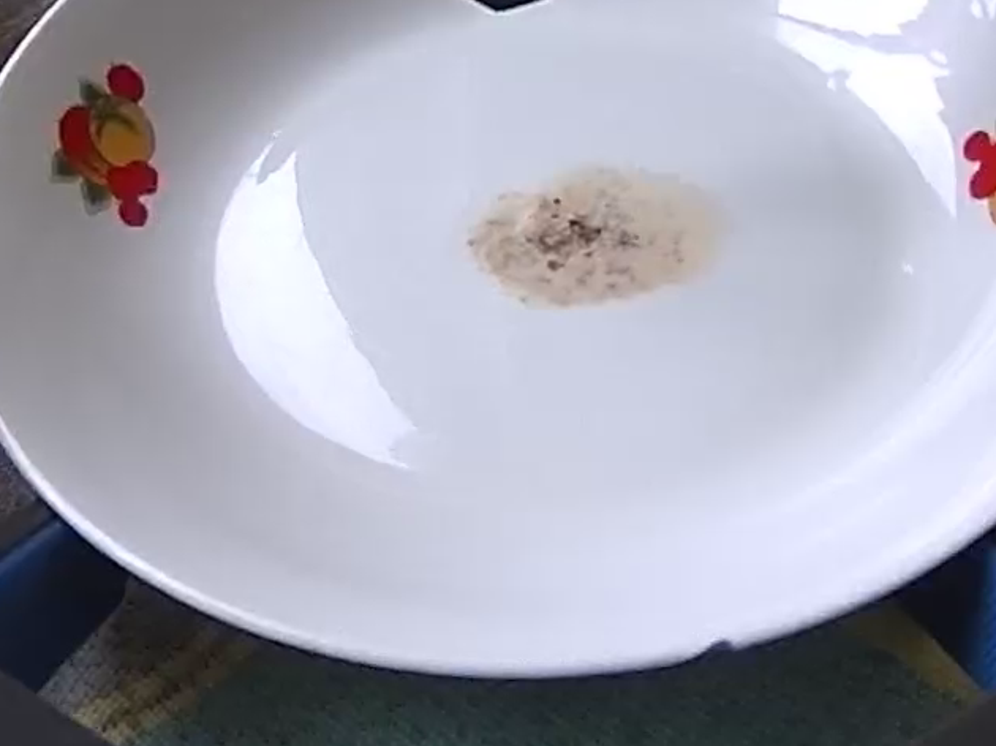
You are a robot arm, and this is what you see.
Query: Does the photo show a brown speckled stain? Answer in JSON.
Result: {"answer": true}
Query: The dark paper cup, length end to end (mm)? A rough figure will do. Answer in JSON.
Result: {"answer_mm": null}
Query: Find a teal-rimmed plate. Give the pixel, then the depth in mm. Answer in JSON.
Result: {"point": null, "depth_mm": null}
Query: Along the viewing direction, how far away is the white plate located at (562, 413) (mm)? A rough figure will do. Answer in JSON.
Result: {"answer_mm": 158}
